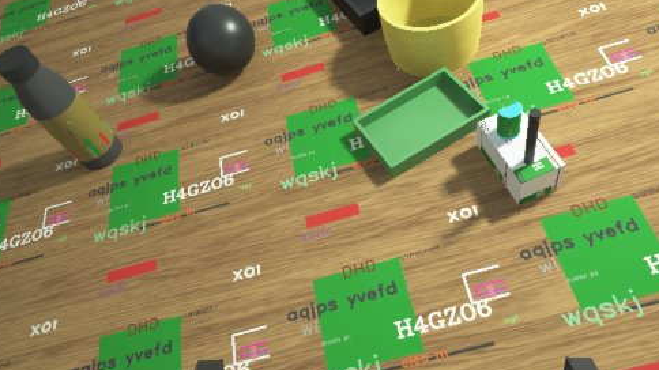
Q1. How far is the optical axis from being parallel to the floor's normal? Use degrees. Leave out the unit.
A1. 38

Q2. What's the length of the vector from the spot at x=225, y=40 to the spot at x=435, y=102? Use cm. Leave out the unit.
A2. 20

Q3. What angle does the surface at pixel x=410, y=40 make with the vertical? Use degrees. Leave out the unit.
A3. 2

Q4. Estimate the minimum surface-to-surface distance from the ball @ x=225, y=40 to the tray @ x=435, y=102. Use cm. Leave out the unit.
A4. 14

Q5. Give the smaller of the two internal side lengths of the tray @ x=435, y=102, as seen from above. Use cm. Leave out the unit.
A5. 6

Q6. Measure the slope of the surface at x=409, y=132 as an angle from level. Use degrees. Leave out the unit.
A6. 0

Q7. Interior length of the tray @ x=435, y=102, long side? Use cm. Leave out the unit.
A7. 9

